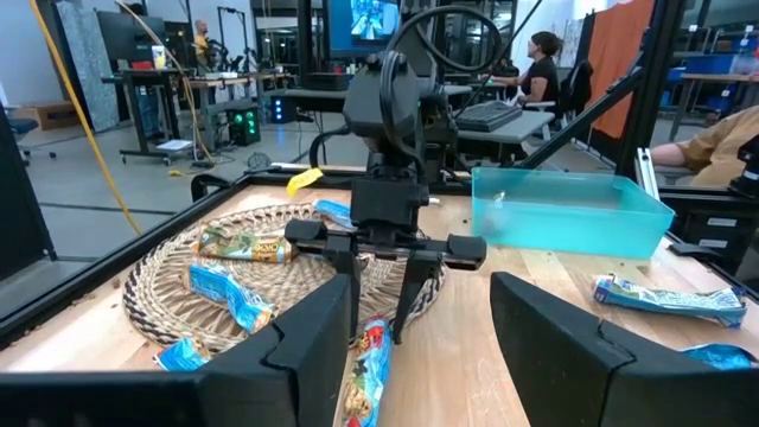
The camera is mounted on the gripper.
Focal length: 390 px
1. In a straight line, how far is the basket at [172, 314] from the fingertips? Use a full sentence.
The basket sits 35.0 centimetres from the gripper's fingertips.
